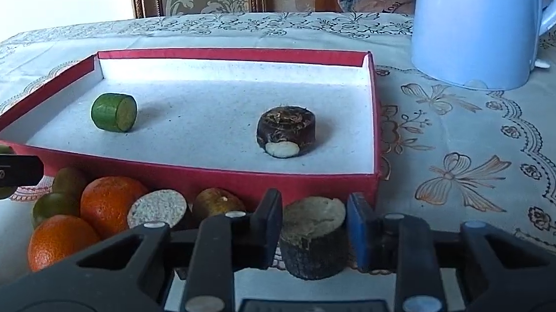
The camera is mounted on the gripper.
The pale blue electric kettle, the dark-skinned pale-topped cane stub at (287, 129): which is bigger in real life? The pale blue electric kettle
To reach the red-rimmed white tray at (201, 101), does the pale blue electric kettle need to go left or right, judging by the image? Left
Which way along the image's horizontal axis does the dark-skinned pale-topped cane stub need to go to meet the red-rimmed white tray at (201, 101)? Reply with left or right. Left
